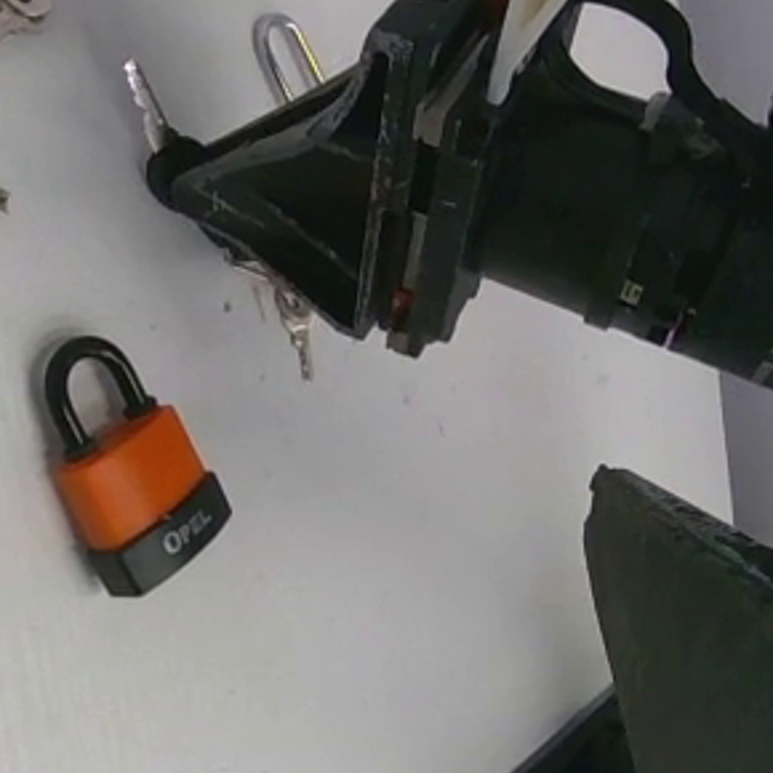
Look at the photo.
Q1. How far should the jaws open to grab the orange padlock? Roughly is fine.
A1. Roughly 0.04 meters

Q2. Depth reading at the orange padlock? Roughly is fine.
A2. Roughly 0.30 meters

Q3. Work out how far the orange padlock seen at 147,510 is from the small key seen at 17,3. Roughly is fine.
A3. Roughly 0.15 meters

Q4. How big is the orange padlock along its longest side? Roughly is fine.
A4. Roughly 0.07 meters

